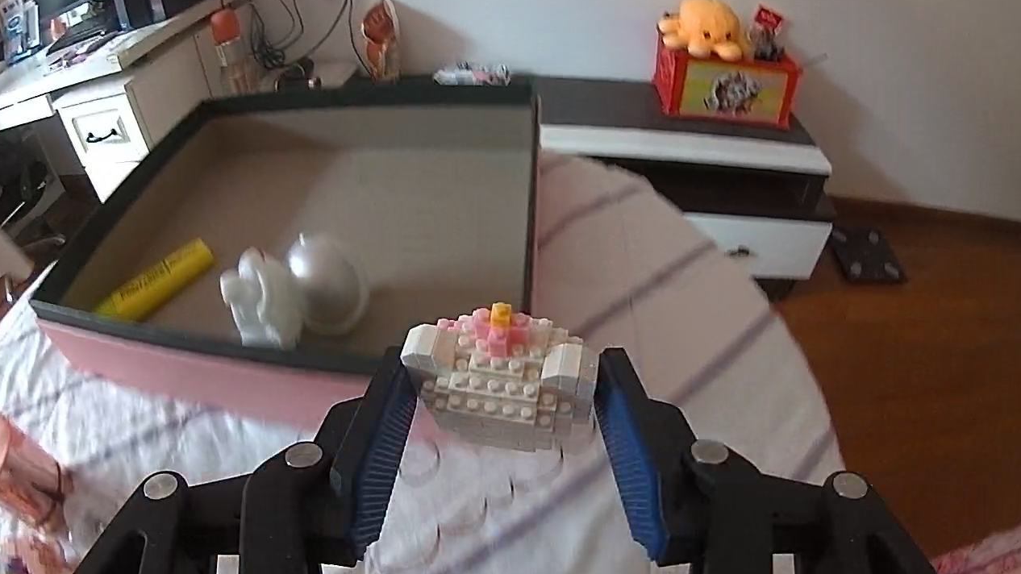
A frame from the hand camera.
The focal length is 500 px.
Prompt: Would a gripper starting at the left edge of the image have more or less risk of hitting the yellow tube at pixel (157, 290) than one at the right edge?
A. more
B. less
Response: A

Prompt: To spot the red box at pixel (730, 85) near the beginning of an edge-to-edge sweep of the photo, should the sweep begin at the right or left edge?
A. left
B. right
Response: B

Prompt: Hauling the yellow tube at pixel (157, 290) over to the pale dome at pixel (331, 286), which side of the yellow tube at pixel (157, 290) is the leading side, left or right?
A. left
B. right
Response: B

Prompt: To tow the red box at pixel (730, 85) toward the nearer side edge of the picture, do you pull it left?
A. yes
B. no
Response: B

Prompt: Swinging the camera right or left: which one points it more at the pale dome at pixel (331, 286)?
A. left
B. right
Response: A

Prompt: Right or left: which direction should I push the white figurine at pixel (262, 302) to close its gap with the photo's centre line?
A. left
B. right
Response: B

